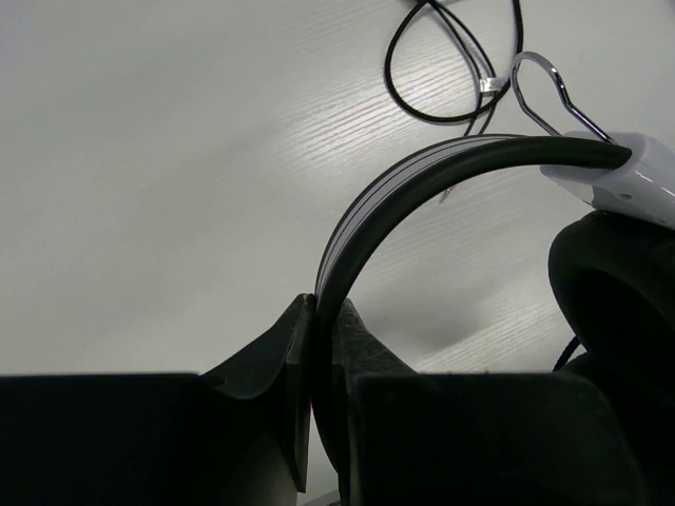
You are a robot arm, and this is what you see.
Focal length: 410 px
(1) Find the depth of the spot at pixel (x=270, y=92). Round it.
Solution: 33 centimeters
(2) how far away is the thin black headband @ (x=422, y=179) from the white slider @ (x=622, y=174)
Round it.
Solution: 6 centimeters
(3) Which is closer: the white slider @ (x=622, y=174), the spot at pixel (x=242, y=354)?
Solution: the spot at pixel (x=242, y=354)
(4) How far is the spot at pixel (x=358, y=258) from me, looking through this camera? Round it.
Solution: 12 centimeters
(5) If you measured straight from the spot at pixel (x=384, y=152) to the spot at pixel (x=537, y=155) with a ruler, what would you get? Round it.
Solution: 23 centimeters
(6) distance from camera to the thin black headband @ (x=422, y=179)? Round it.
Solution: 11 centimeters
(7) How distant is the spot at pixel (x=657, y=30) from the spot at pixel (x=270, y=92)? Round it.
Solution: 33 centimeters
